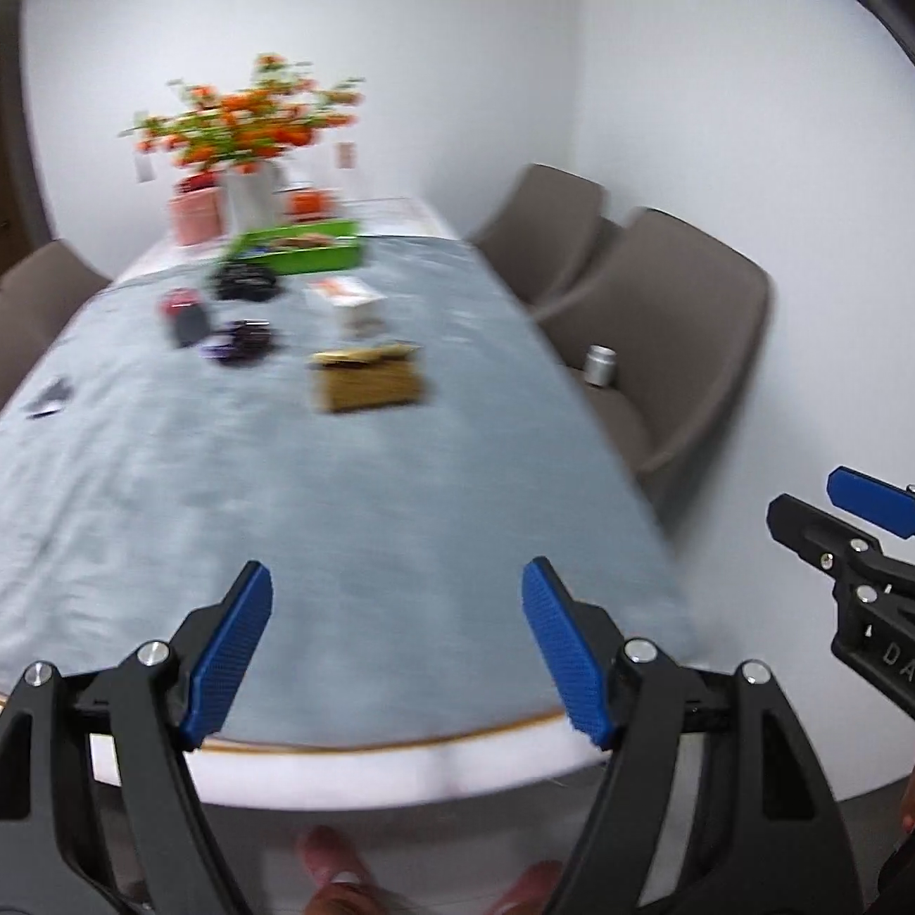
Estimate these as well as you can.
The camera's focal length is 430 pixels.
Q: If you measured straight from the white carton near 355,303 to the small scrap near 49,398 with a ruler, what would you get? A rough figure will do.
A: 18 inches
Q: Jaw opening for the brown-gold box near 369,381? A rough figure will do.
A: 2 inches
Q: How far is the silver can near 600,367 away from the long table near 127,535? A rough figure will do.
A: 36 inches
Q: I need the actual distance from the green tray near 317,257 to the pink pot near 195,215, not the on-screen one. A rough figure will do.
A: 20 inches
